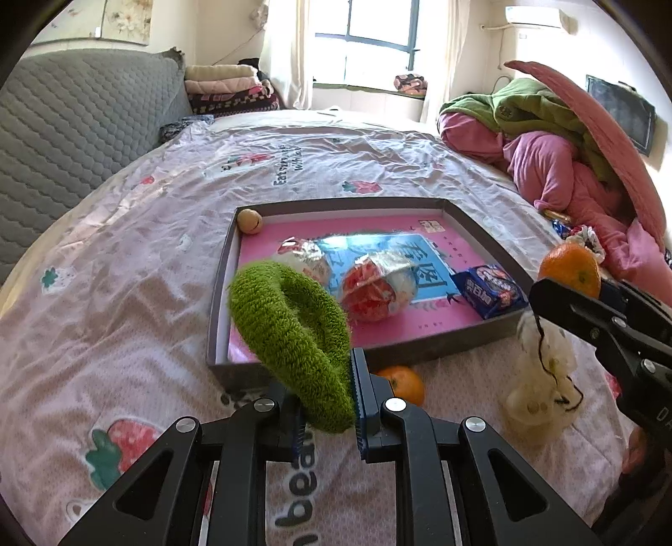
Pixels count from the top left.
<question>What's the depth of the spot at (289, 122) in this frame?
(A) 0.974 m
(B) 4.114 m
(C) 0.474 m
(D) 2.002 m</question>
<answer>(A) 0.974 m</answer>
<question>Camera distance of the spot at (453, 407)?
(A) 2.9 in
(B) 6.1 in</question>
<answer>(B) 6.1 in</answer>
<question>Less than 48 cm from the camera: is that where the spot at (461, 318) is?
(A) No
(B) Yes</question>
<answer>(B) Yes</answer>
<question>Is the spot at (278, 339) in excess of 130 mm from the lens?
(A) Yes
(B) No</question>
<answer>(B) No</answer>
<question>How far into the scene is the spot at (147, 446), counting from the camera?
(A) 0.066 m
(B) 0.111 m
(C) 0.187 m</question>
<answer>(B) 0.111 m</answer>
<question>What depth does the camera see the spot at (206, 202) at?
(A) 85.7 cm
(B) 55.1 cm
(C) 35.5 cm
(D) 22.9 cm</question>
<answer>(C) 35.5 cm</answer>
